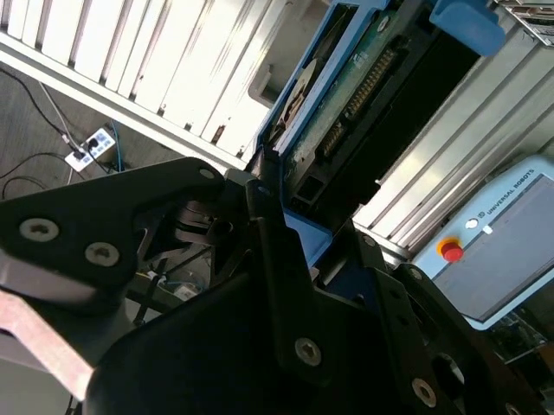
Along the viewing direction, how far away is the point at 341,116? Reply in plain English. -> The distance from the camera to the point at 341,116 is 115 mm.
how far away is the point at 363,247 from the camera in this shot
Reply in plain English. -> In this image, the depth of the point at 363,247 is roughly 121 mm.
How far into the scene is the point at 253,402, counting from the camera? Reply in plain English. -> The camera sees the point at 253,402 at a depth of 59 mm.
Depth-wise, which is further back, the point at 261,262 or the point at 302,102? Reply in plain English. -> Comparing the point at 302,102 and the point at 261,262, the more distant object is the point at 302,102.
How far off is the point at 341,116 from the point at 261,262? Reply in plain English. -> The distance from the point at 261,262 to the point at 341,116 is 60 mm.
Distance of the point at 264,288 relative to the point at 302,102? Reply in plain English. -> The point at 302,102 and the point at 264,288 sit about 115 mm from each other.
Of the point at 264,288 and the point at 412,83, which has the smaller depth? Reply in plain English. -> Of the point at 264,288 and the point at 412,83, the camera is closer to the point at 264,288.
